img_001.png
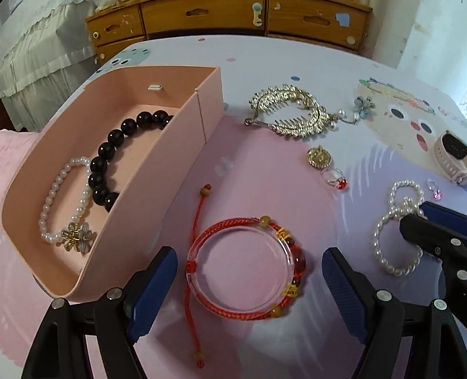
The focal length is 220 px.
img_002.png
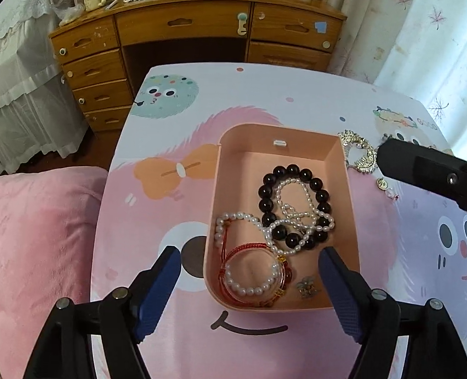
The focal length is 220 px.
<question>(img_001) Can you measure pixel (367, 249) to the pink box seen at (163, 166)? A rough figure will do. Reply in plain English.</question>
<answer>About 13 cm, straight-line.</answer>
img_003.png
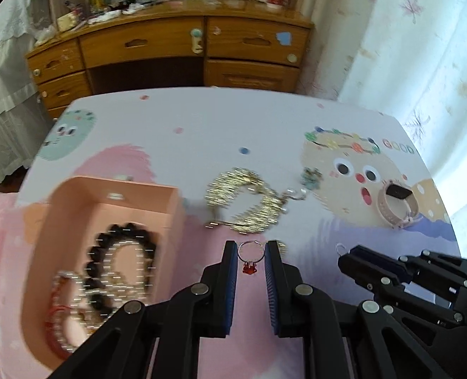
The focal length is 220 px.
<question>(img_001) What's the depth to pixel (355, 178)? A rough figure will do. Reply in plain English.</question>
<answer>The camera is 14 cm from pixel (355, 178).</answer>
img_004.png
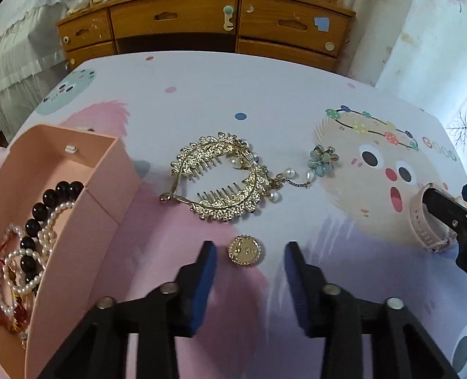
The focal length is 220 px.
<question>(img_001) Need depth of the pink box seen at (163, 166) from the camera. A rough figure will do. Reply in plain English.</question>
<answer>It's about 12 cm away.</answer>
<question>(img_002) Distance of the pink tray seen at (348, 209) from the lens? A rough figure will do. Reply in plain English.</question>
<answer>Roughly 18 cm from the viewpoint.</answer>
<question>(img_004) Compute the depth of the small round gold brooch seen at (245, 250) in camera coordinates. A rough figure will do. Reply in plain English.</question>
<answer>Its depth is about 13 cm.</answer>
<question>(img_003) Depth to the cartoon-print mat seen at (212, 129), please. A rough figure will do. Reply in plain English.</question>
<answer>27 cm from the camera.</answer>
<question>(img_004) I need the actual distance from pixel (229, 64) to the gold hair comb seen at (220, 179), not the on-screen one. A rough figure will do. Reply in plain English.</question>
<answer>Approximately 18 cm.</answer>
